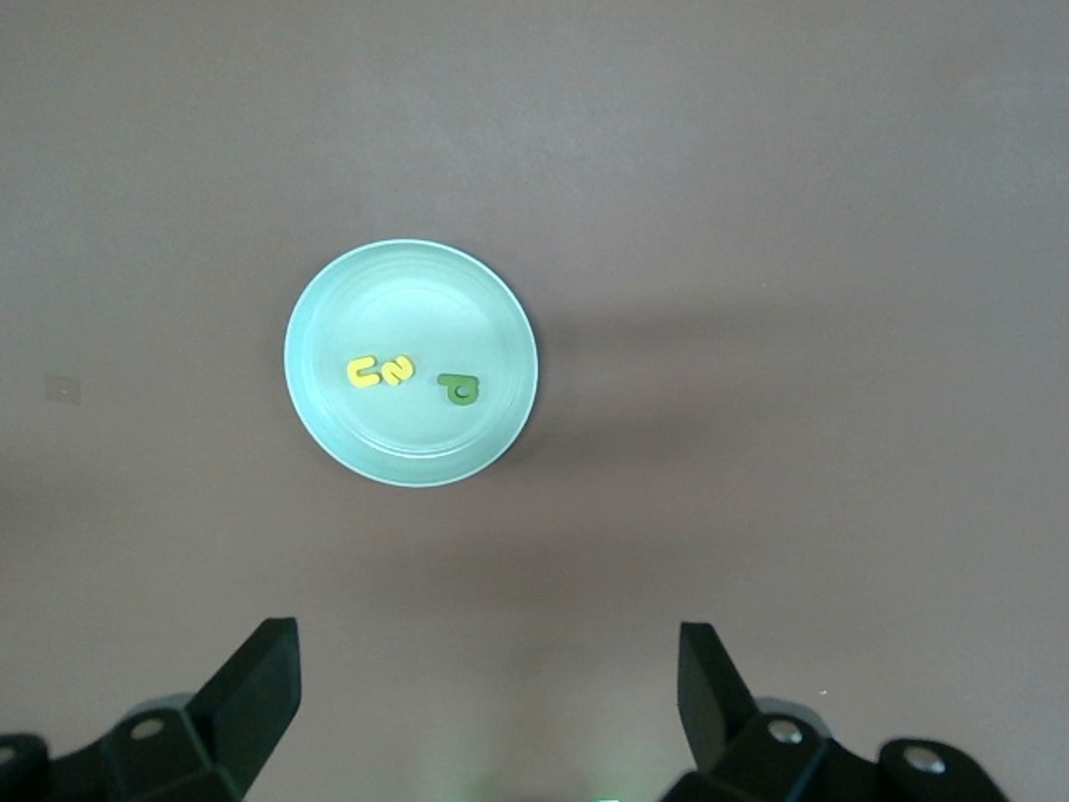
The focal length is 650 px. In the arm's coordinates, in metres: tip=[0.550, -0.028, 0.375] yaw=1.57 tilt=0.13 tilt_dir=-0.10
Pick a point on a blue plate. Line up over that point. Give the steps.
Blue plate: pixel (410, 343)
Spot straight below the gripper: (525, 370)
Gap right in the image ≈ -0.094 m
Gap up in the image ≈ 0.021 m
Image right, in the arm's axes = (cos(yaw), sin(yaw)) = (cos(1.57), sin(1.57)) = (0.001, 1.000)
Image up, in the arm's axes = (-sin(yaw), cos(yaw)) = (-1.000, 0.001)
Move = gap right × image right + gap up × image up = -0.094 × (0.001, 1.000) + 0.021 × (-1.000, 0.001) = (-0.021, -0.094) m
Goal = tip + move = (0.550, -0.028) + (-0.021, -0.094) = (0.529, -0.122) m
Length of the move = √((-0.021)² + (-0.094)²) = 0.096 m
Lined up to begin with (within 0.02 m)? 0.096 ≥ 0.02, so no
